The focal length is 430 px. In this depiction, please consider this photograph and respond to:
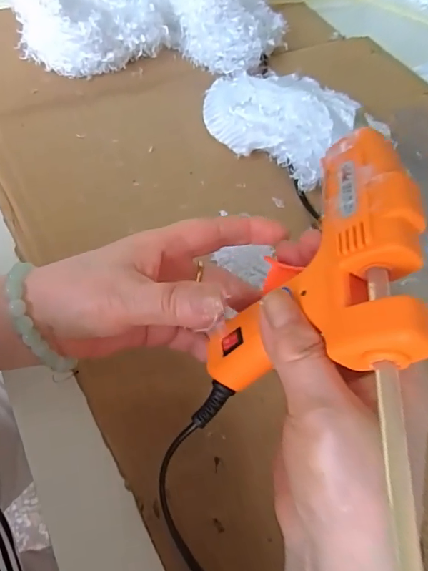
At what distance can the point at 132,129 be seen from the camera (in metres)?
0.415

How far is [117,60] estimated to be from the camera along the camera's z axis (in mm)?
455

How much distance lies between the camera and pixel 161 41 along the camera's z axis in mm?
482

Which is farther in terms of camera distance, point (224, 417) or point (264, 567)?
point (224, 417)

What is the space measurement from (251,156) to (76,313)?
28.5cm

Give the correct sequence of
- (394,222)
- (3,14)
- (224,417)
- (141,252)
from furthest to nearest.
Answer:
(3,14), (224,417), (141,252), (394,222)

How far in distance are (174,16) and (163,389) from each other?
1.445 ft

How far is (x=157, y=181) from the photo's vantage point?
0.403m

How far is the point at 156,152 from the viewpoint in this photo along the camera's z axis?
0.414 meters

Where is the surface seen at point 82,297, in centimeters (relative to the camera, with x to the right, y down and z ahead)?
(-6.8, 0.5, 21.2)

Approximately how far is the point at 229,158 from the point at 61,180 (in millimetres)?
166

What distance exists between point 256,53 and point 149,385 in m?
0.401

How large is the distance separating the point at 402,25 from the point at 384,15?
32mm

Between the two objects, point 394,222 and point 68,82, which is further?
point 68,82

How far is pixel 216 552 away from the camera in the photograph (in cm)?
26.3

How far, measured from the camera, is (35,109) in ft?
1.316

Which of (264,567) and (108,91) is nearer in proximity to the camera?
(264,567)

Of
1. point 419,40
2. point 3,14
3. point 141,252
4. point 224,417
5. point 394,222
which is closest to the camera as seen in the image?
point 394,222

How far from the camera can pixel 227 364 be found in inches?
9.04

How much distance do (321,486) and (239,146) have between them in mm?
331

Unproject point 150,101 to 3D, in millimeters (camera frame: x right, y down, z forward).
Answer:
(-72, -198, 447)

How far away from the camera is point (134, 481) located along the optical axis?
27.0cm

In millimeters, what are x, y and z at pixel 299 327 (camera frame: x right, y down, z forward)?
(32, 16, 193)
